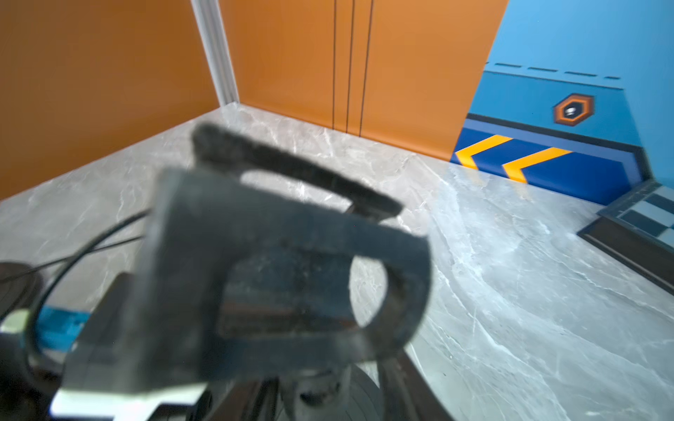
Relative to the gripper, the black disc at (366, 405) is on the right.
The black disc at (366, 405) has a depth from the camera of 0.179m.
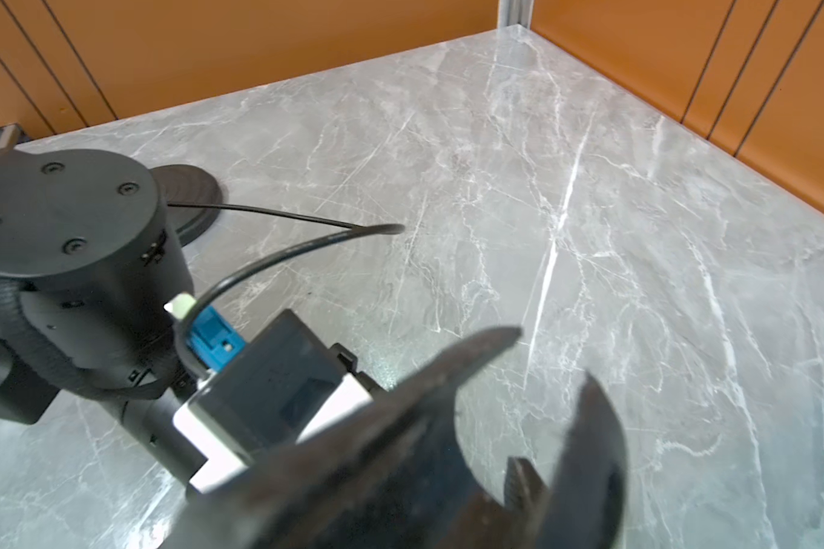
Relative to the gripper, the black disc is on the left.
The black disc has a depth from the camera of 0.391m.
